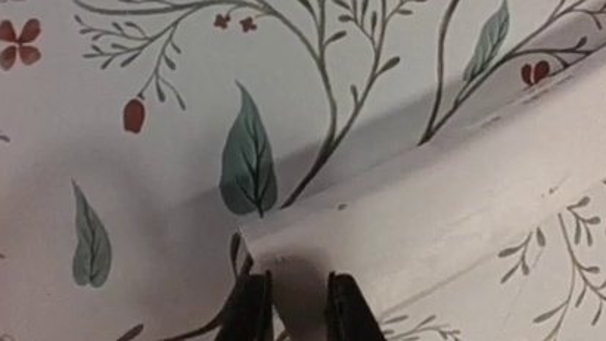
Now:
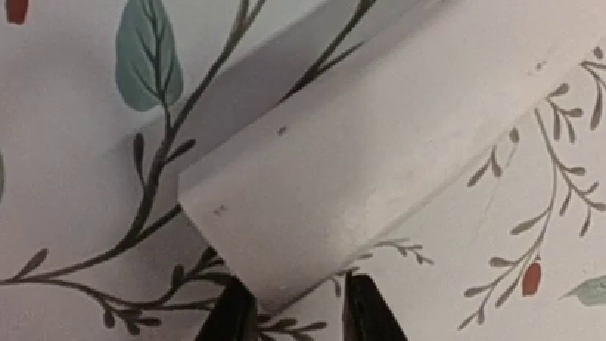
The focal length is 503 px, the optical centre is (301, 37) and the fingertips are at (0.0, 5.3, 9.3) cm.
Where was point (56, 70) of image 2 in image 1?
[167, 175]
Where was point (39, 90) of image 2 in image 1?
[150, 191]
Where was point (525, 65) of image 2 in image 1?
[541, 187]
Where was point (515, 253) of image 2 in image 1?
[536, 338]
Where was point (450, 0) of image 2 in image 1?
[489, 126]
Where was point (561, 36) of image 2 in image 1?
[574, 168]
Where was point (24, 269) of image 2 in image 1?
[119, 340]
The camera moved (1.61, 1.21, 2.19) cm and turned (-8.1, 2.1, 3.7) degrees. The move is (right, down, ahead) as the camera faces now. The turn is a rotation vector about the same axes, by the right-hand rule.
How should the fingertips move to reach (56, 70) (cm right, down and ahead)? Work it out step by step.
Same point in image 1: (167, 175)
Lens distortion: too large to triangulate
Estimated depth ~ 9.7 cm
Right of the camera ~ -5.1 cm
Down from the camera ~ 0.7 cm
From the fingertips = (right, down, depth) - fingertips = (-5.1, 0.7, 9.7) - (0.0, 5.3, 9.3) = (-5.1, -4.6, 0.4) cm
Between the fingers? no
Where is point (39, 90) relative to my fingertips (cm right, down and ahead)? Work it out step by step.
Same point in image 1: (150, 191)
Lens distortion: too large to triangulate
Estimated depth ~ 9.6 cm
Right of the camera ~ -5.5 cm
Down from the camera ~ 1.1 cm
From the fingertips = (right, down, depth) - fingertips = (-5.5, 1.1, 9.6) - (0.0, 5.3, 9.3) = (-5.5, -4.2, 0.3) cm
Between the fingers? no
